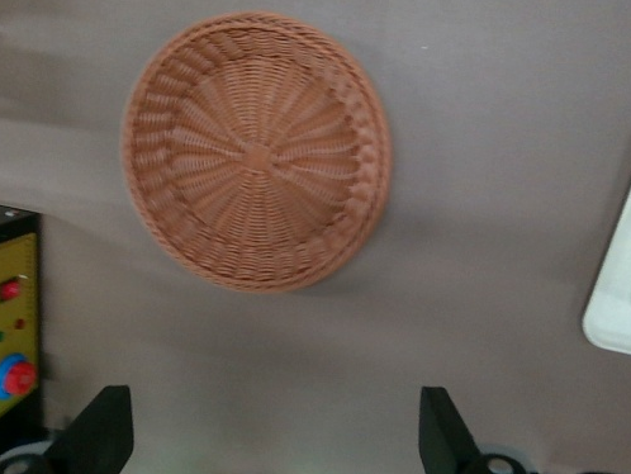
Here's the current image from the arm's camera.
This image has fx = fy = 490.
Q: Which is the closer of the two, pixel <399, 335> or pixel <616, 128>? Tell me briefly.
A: Closer: pixel <616, 128>
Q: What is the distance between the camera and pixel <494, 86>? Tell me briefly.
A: 0.512 metres.
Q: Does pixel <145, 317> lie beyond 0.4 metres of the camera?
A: yes
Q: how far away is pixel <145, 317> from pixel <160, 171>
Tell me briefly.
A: My estimate is 0.204 metres.
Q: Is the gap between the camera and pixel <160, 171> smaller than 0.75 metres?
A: yes
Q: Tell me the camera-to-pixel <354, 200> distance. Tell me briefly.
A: Depth: 0.538 metres.
